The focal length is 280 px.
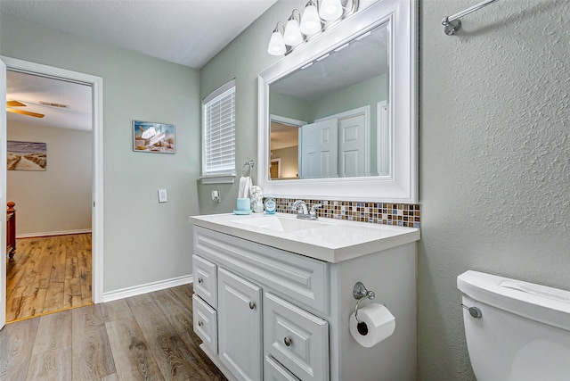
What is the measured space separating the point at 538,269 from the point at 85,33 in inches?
128

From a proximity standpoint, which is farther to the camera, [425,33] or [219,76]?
[219,76]

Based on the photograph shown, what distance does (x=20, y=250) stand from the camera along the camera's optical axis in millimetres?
4398

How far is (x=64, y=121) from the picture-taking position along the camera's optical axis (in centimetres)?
522

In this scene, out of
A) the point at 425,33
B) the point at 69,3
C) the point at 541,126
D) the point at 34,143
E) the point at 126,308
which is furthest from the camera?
the point at 34,143

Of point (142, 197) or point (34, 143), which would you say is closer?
point (142, 197)

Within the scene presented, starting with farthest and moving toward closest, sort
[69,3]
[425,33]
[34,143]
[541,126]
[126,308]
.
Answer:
1. [34,143]
2. [126,308]
3. [69,3]
4. [425,33]
5. [541,126]

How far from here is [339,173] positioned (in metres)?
1.52

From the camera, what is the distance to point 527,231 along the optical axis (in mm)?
899

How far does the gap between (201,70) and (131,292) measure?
7.71 ft

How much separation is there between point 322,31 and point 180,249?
2.47m

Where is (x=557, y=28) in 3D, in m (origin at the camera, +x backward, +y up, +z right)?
(-0.84, 0.49, 0.82)

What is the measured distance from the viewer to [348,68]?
58.4 inches

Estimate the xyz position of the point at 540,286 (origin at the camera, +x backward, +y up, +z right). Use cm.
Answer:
(-85, -29, 78)

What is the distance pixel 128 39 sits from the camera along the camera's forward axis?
2424 mm

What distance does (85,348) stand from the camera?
5.77 feet

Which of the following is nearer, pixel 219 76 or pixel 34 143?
pixel 219 76

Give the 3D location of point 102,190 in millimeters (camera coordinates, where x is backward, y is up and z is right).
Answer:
(-2486, 0, -1631)

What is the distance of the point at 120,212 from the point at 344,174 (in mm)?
2179

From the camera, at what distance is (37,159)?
551cm

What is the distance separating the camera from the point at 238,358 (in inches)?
51.9

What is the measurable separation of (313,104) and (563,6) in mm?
1087

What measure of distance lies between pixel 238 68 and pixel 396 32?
4.88 ft
